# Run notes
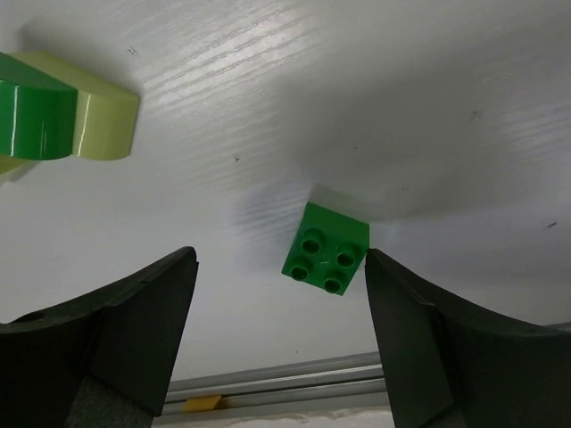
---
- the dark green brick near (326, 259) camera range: 15.6 cm.
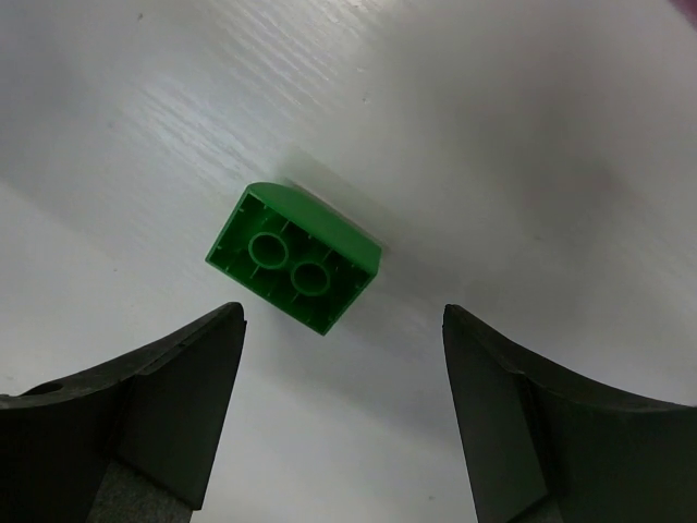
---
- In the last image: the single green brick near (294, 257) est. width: 4.7 cm.
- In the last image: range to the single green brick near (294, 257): 13.4 cm.
